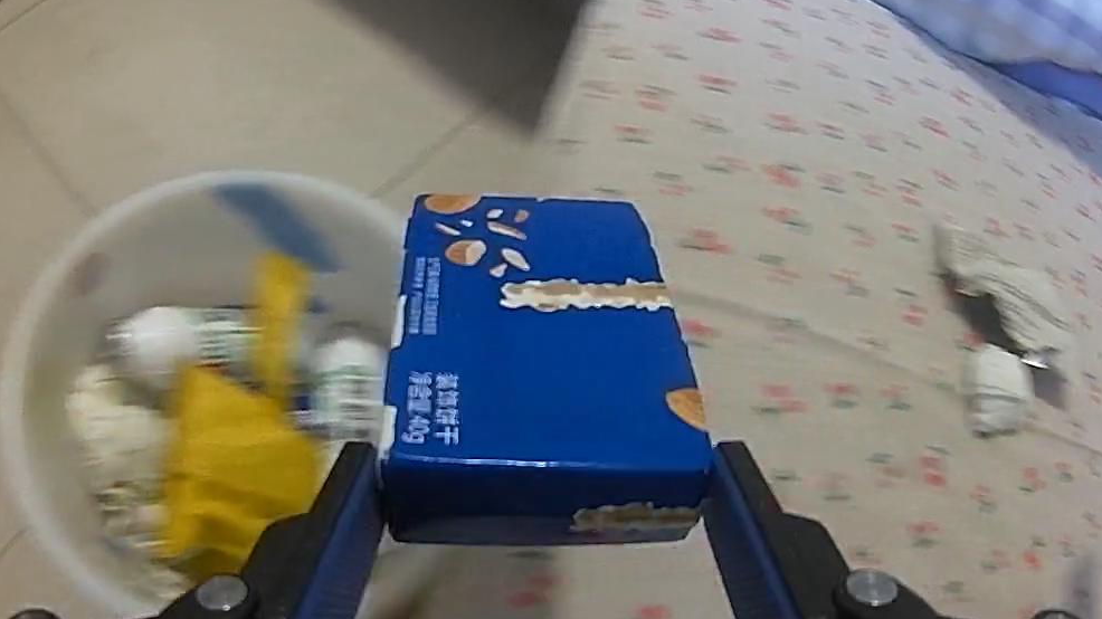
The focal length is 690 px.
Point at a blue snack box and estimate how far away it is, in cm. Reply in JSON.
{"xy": [542, 353], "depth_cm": 13.3}
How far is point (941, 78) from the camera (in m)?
0.412
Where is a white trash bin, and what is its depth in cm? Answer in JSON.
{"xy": [46, 365], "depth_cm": 21.3}
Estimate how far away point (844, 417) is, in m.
0.253
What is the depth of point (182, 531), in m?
0.213
